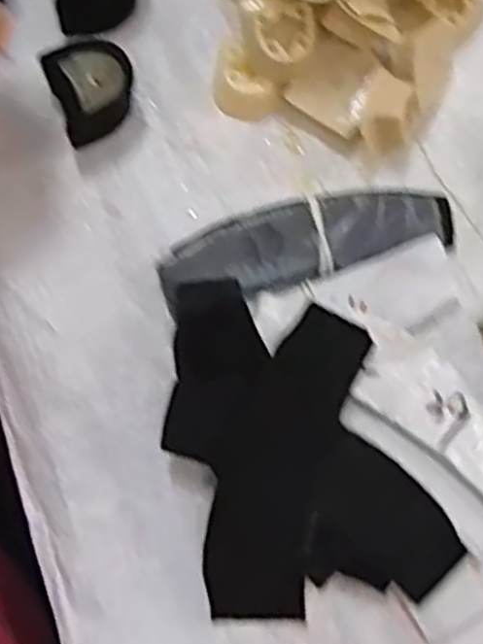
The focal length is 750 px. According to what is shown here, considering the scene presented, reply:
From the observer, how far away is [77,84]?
38.3 cm

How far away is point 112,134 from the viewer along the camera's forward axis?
0.409m

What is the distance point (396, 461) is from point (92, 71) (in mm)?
248

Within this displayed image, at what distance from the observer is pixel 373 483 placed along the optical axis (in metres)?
0.367

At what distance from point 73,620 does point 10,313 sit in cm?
14.8

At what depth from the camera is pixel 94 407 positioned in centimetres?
38.5

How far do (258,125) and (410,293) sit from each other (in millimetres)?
126

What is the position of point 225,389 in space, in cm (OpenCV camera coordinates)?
(-0.8, 3.0, 36.3)

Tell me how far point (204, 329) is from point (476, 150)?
0.184 metres

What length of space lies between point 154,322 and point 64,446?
0.075 metres

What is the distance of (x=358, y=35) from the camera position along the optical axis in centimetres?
40.1

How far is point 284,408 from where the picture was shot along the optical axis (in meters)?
0.363

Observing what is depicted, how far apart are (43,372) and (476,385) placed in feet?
0.721

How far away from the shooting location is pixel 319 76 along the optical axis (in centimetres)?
40.0

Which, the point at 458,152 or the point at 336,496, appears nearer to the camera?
the point at 336,496

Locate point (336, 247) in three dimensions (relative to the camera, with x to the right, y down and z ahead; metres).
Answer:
(0.049, -0.040, 0.393)

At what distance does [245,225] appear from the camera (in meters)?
0.398

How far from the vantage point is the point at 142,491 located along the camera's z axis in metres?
0.382

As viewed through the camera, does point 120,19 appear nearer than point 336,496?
No

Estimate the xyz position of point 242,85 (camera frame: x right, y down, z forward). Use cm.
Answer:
(0.0, -13.2, 40.3)
